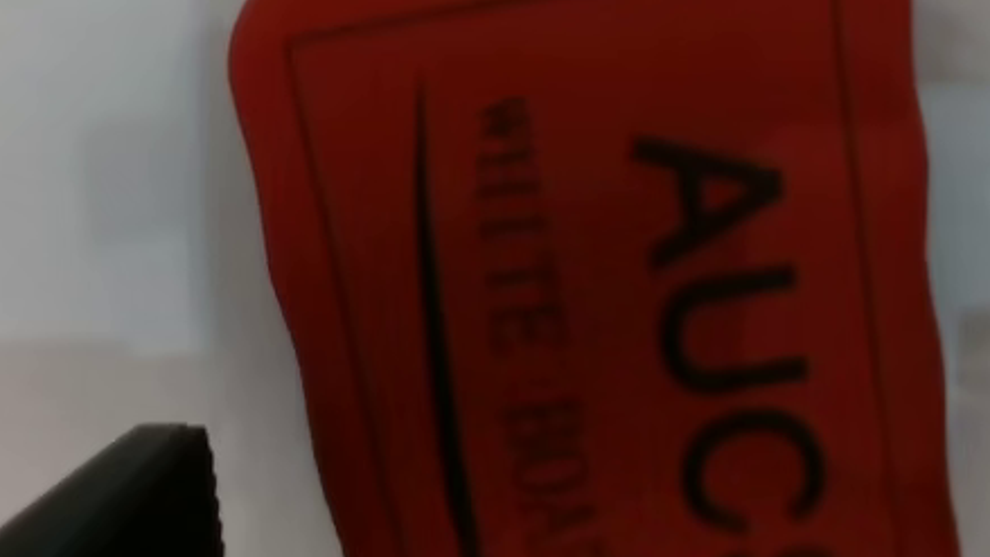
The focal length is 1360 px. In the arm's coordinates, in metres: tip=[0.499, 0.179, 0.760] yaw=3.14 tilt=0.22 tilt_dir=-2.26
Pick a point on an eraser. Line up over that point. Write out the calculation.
Eraser: pixel (598, 278)
Spot straight below the gripper: (670, 459)
Gap right in the picture ≈ -0.008 m
Gap up in the picture ≈ 0.021 m
Picture right, in the arm's axes = (cos(yaw), sin(yaw)) = (cos(3.14), sin(3.14)) = (-1.000, 0.002)
Picture up, in the arm's axes = (-sin(yaw), cos(yaw)) = (-0.002, -1.000)
Move = gap right * picture right + gap up * picture up = -0.008 * (-1.000, 0.002) + 0.021 * (-0.002, -1.000) = (0.008, -0.021) m
New position = tip + move = (0.499, 0.179) + (0.008, -0.021) = (0.507, 0.158) m
Length of the move = sqrt(0.008^2 + (-0.021)^2) = 0.022 m
Already lined up (within 0.02 m)? 0.022 >= 0.02, so no
